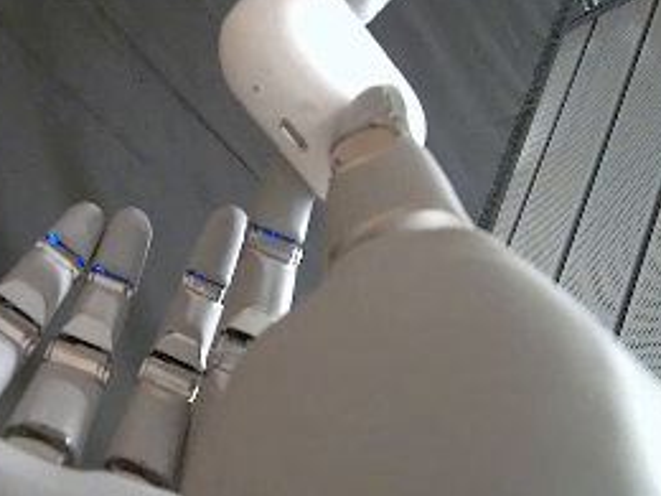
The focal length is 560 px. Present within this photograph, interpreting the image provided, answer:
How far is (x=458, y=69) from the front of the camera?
929 mm

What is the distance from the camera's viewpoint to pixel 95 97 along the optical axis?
0.520m

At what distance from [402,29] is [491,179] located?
0.826 feet

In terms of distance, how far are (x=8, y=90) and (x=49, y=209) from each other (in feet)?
0.328

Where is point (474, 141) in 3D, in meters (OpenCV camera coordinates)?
(0.191, -0.134, 0.942)

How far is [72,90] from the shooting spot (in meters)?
0.504

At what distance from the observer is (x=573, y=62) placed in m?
2.280

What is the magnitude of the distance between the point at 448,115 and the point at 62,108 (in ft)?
1.864

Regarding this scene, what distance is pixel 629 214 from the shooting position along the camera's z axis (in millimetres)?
1801

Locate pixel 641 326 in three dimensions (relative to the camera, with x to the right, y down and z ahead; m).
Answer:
(0.705, 0.192, 1.581)

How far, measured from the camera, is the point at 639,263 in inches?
66.65

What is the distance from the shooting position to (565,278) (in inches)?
71.51

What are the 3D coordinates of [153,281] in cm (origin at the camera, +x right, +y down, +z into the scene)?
(-17.3, 2.9, 53.6)

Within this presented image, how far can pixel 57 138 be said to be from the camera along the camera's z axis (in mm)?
487

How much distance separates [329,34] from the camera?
13.3 centimetres
